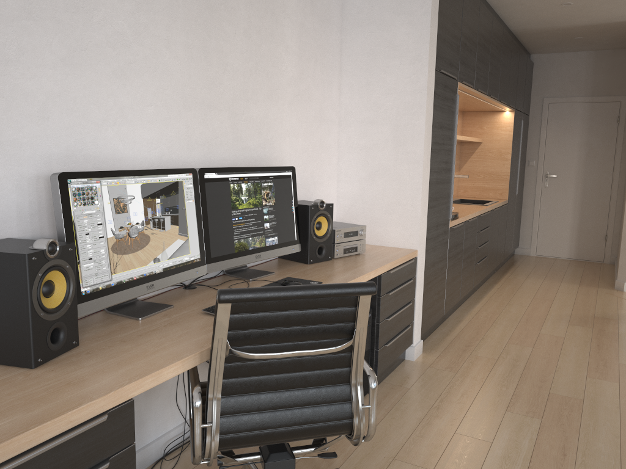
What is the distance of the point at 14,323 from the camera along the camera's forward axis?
1.49 meters

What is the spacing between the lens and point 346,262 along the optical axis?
3.06 meters

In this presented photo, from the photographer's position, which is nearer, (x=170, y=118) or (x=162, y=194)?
(x=162, y=194)

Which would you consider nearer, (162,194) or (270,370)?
(270,370)

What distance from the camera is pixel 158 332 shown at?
183cm

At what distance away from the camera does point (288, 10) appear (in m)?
3.00

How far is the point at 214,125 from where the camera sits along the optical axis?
8.32 feet

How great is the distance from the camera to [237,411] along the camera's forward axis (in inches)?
64.9

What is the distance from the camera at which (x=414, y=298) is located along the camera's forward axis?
139 inches

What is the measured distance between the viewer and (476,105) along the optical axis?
5.71 metres

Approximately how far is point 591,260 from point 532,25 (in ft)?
10.7

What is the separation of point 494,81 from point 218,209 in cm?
369

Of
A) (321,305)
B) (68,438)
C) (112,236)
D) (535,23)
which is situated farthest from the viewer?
(535,23)

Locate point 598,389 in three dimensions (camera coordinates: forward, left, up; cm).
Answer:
(323, -170, -92)

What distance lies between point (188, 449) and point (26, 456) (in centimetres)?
141

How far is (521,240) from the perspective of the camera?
24.8ft

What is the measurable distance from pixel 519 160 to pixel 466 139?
1.51 meters

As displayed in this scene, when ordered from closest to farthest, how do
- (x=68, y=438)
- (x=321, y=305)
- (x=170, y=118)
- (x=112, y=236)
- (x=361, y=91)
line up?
(x=68, y=438) < (x=321, y=305) < (x=112, y=236) < (x=170, y=118) < (x=361, y=91)

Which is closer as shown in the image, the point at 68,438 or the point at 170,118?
the point at 68,438

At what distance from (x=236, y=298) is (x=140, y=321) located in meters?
0.65

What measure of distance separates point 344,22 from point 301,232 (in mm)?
1521

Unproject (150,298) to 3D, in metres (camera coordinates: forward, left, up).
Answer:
(2.23, 0.67, -0.27)

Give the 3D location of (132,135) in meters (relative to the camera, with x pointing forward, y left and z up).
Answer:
(2.12, 0.70, 0.39)
